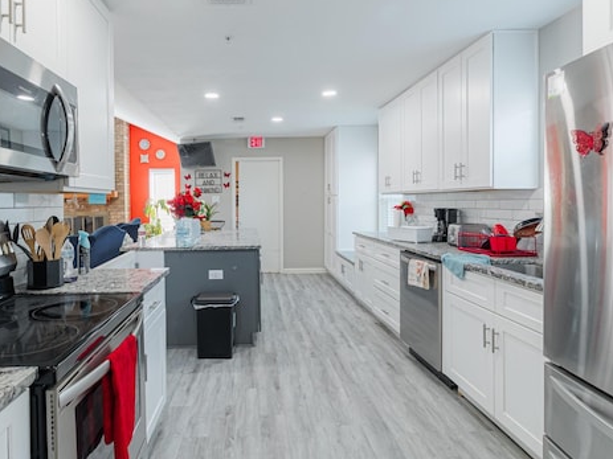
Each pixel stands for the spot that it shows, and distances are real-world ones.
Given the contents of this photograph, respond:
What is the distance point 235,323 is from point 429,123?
257 cm

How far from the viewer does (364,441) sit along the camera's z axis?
7.31 feet

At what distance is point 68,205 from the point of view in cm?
708

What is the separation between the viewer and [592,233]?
126 cm

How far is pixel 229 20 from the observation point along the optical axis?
7.92 feet

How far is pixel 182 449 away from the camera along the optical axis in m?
2.07

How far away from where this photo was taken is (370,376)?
303 centimetres

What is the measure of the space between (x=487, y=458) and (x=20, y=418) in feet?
7.12

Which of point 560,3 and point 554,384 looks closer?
point 554,384

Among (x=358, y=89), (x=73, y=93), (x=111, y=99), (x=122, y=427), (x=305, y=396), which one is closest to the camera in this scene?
(x=122, y=427)

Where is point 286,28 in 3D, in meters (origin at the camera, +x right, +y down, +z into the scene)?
(-0.14, -1.37, 2.57)

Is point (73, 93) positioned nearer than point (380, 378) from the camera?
Yes

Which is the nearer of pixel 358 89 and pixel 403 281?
pixel 403 281

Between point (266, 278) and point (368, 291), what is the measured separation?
8.40 ft

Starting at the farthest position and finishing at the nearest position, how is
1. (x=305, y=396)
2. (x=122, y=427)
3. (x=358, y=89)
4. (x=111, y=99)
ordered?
(x=358, y=89)
(x=305, y=396)
(x=111, y=99)
(x=122, y=427)

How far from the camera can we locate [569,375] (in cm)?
145

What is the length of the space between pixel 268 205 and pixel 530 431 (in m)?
5.57

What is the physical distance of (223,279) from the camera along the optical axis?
3.54 metres

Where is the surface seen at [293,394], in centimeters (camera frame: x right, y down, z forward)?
(-10, 113, 270)

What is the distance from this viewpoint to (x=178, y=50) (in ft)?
9.44

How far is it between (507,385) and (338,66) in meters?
2.66

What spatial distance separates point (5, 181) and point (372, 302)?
141 inches

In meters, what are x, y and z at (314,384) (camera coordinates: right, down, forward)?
(0.04, 1.11, 2.87)
